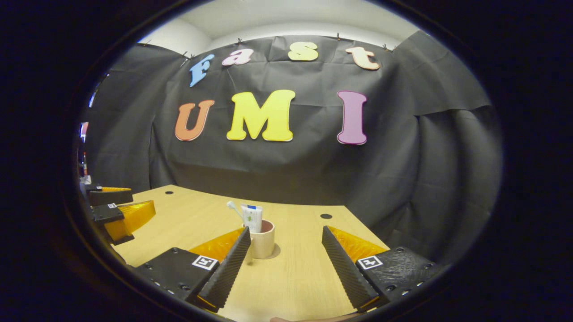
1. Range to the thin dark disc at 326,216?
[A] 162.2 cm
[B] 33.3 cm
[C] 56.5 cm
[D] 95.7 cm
C
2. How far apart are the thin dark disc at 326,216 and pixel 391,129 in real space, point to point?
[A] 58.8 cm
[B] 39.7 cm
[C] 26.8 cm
A
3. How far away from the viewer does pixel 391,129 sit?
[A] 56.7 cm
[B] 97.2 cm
A
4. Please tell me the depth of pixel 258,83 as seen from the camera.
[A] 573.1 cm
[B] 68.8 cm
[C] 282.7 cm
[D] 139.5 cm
B
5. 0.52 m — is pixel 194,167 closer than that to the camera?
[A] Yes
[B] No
B
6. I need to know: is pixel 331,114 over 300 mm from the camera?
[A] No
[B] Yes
B
